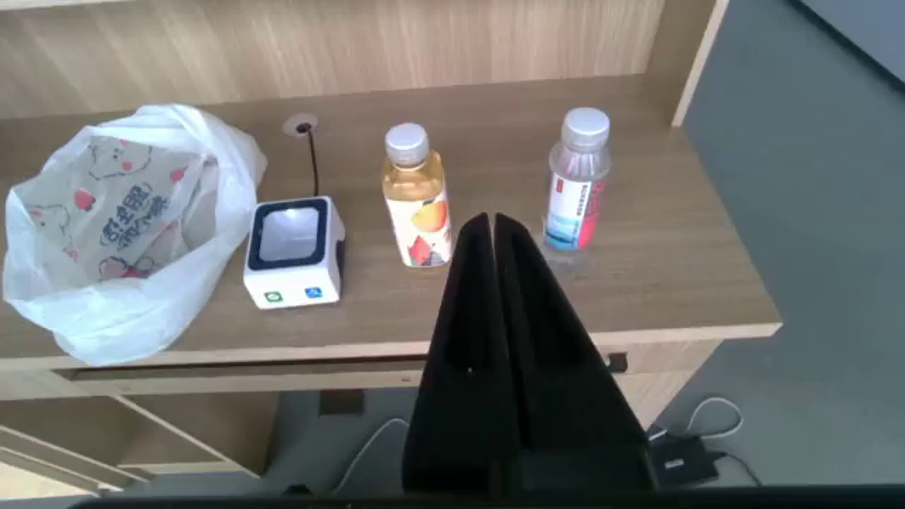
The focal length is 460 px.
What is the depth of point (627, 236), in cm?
57.3
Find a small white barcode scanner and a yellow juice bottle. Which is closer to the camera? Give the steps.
Small white barcode scanner: at (293, 252), depth ≈ 50.4 cm
Yellow juice bottle: at (413, 197), depth ≈ 44.4 cm
Depths: 44.4 < 50.4
Answer: yellow juice bottle
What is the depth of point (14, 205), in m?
0.480
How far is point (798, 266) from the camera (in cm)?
144.9
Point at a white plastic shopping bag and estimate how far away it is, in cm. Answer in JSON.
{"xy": [120, 241], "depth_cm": 59.3}
